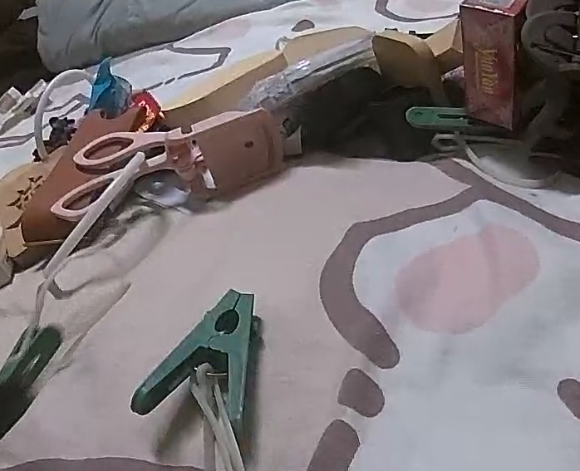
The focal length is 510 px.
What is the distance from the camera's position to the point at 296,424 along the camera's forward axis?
0.12 m

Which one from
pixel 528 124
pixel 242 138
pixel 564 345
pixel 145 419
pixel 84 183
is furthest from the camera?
pixel 84 183

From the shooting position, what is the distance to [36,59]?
3.034 ft

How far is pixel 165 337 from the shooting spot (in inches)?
6.75

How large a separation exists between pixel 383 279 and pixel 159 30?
0.84m

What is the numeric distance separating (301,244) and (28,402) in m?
0.12

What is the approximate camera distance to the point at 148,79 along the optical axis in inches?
22.16

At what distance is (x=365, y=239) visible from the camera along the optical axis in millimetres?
183

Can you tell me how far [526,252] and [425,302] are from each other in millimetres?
37

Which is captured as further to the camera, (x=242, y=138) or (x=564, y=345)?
(x=242, y=138)

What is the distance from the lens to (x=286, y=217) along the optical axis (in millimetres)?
216

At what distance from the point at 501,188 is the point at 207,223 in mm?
129

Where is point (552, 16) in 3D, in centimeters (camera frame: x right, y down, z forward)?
(9.4, -8.6, 15.7)

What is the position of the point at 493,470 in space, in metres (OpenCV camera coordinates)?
(0.046, 0.048, 0.097)

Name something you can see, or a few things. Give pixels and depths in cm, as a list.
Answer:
- red box [503, 37]: 17.4 cm

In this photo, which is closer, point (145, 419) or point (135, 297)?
point (145, 419)

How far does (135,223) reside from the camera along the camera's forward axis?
26.4cm

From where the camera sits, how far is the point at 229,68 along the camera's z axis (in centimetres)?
32.4
